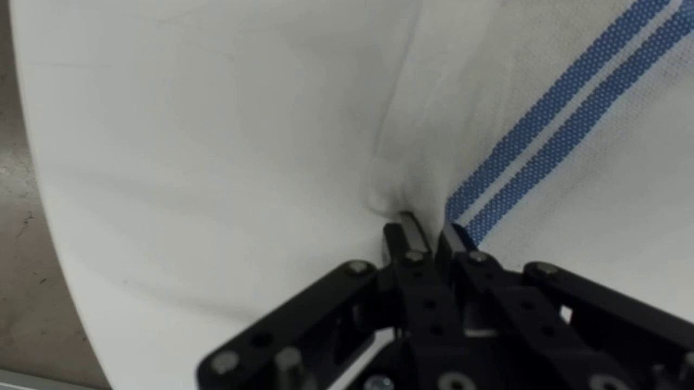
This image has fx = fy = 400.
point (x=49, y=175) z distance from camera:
17 cm
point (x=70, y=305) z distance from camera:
112 cm
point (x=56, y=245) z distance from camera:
18 cm
